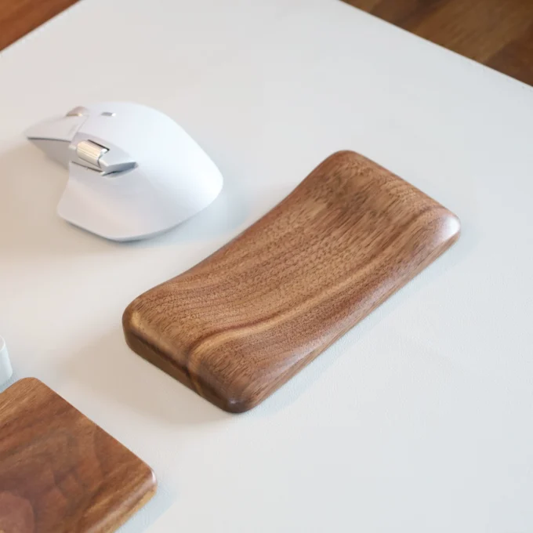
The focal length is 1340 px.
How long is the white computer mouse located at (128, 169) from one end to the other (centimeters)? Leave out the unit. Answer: 11.5
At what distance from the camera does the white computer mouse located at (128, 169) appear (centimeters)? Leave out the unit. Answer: 76.5
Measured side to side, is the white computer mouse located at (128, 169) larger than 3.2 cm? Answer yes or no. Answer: Yes
